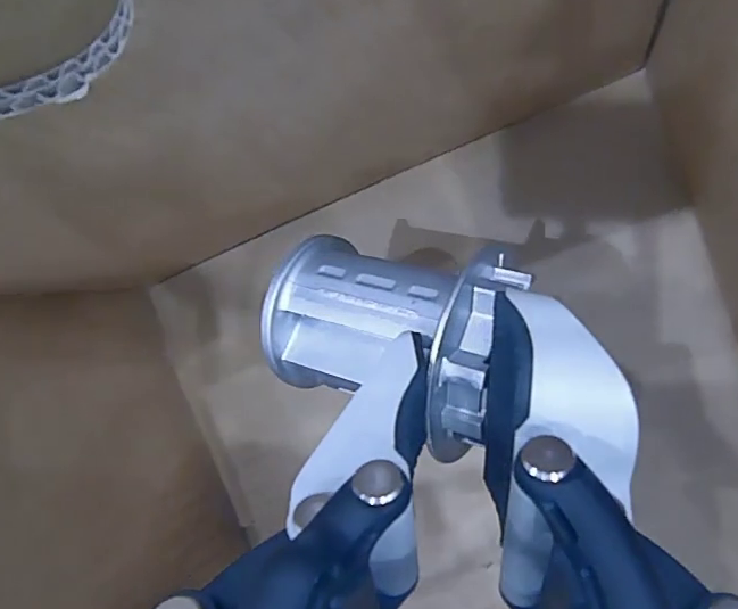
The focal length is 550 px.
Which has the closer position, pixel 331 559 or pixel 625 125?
pixel 331 559

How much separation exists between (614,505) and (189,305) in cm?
21.8

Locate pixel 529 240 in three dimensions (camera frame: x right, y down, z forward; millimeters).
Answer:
(59, -22, 203)

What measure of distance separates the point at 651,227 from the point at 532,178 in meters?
0.047

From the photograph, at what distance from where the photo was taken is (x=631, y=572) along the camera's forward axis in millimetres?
67

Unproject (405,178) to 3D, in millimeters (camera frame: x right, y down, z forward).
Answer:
(13, -47, 218)

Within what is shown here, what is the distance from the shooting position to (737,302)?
0.162m

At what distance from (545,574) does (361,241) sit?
160mm

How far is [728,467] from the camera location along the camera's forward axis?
0.177 metres

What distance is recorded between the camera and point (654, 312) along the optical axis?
0.599ft

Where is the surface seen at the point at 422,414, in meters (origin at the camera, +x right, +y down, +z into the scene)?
(0.011, 0.025, 0.116)

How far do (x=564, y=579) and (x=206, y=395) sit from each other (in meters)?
0.210

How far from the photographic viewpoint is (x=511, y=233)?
0.674 feet

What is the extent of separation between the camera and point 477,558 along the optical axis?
21.4cm

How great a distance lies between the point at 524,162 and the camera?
202 mm

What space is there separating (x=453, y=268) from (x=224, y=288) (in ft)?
0.334

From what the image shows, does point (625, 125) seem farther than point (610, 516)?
Yes

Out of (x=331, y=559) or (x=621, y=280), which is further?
(x=621, y=280)

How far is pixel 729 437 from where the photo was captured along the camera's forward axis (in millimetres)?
177

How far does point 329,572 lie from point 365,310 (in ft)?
0.241

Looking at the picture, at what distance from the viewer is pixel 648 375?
0.185 metres
